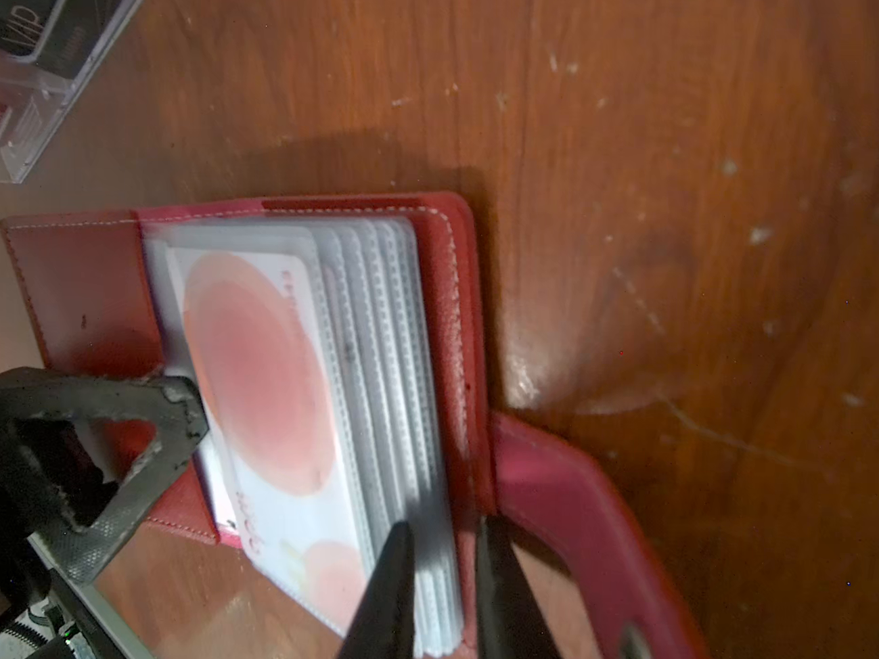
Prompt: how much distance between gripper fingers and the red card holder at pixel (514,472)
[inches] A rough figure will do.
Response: 1 in

